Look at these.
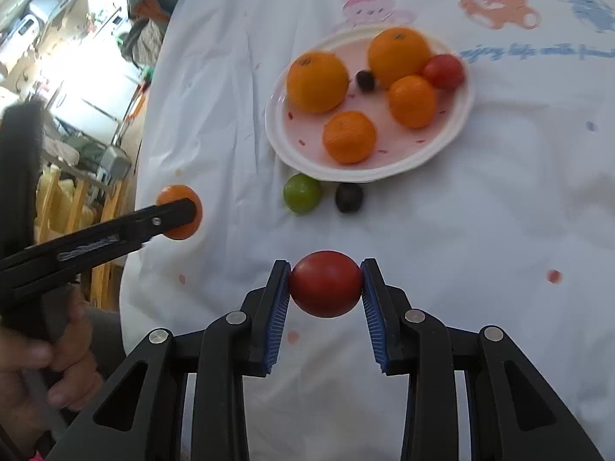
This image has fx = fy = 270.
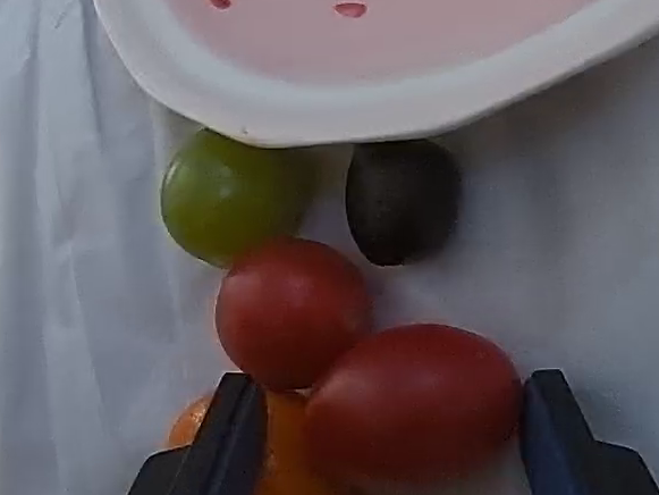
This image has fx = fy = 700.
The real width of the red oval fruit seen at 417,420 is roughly 0.037m.
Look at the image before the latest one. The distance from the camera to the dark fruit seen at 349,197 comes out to 0.201m.
